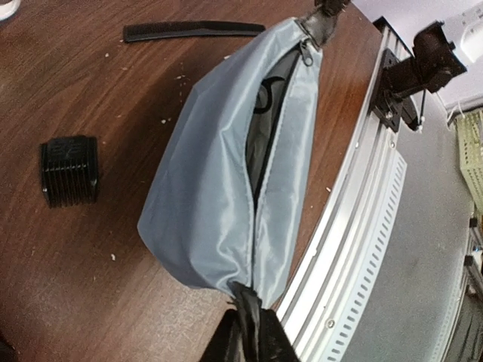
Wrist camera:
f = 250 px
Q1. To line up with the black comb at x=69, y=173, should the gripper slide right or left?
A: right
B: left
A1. B

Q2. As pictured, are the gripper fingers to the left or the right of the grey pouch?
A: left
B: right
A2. B

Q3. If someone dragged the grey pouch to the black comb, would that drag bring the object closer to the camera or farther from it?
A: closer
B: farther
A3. B

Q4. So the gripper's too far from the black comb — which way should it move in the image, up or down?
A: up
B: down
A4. A

